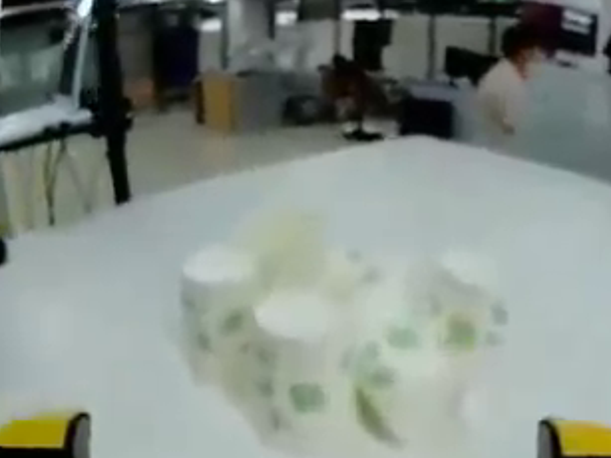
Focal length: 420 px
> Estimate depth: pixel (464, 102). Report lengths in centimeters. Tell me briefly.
The distance from the camera to pixel (464, 102) is 391 centimetres.
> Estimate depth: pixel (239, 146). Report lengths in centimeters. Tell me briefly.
The distance from the camera to pixel (239, 146) is 449 centimetres.
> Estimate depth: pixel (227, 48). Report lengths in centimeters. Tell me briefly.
The distance from the camera to pixel (227, 48) is 523 centimetres.
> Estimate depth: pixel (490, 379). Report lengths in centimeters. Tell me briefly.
The distance from the camera to pixel (490, 379) is 28 centimetres.
